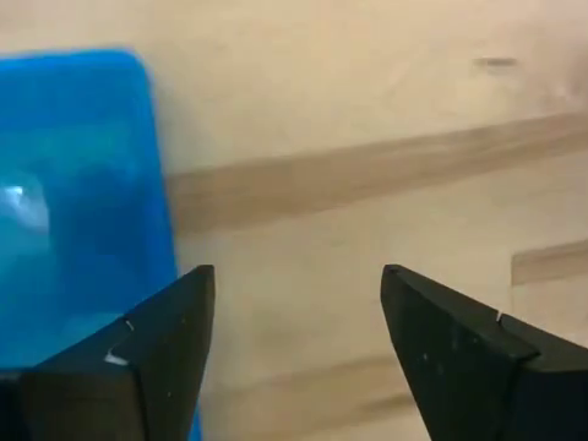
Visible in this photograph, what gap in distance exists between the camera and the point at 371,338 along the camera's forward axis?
0.15m

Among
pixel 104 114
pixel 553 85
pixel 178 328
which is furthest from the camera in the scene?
pixel 553 85

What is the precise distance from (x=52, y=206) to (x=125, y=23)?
0.06m

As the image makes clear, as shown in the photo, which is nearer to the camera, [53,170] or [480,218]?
[53,170]

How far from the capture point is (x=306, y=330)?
145 millimetres

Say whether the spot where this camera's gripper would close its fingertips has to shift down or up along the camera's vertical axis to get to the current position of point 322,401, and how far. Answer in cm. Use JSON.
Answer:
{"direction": "down", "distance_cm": 5.0}

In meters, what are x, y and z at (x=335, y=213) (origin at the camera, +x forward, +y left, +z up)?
(0.139, -0.014, 0.002)

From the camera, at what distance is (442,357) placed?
0.08 meters

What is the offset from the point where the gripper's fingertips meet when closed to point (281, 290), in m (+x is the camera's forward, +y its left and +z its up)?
(0.031, 0.009, -0.006)

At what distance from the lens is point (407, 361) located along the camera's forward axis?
0.310 feet

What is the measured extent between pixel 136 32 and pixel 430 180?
108 mm

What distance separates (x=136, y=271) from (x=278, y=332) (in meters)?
0.05

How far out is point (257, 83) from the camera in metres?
0.13

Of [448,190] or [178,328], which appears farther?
[448,190]

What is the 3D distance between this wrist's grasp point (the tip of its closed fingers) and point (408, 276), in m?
0.03

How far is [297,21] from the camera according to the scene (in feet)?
0.41

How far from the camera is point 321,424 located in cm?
15.3

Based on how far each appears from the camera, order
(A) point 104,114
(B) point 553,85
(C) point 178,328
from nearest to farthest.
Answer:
(C) point 178,328 → (A) point 104,114 → (B) point 553,85

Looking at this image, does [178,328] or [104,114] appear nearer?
[178,328]

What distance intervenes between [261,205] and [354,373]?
0.07 m

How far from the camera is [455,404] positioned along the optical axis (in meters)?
0.08

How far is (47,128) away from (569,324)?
7.99 inches

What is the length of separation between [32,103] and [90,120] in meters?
0.02

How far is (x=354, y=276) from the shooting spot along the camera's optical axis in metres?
0.14

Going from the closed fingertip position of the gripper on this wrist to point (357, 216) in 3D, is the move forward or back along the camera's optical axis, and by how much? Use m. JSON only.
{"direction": "forward", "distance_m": 0.031}

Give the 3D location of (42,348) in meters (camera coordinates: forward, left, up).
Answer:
(0.125, 0.083, -0.042)

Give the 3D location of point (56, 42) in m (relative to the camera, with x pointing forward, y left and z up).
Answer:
(0.112, 0.070, 0.052)
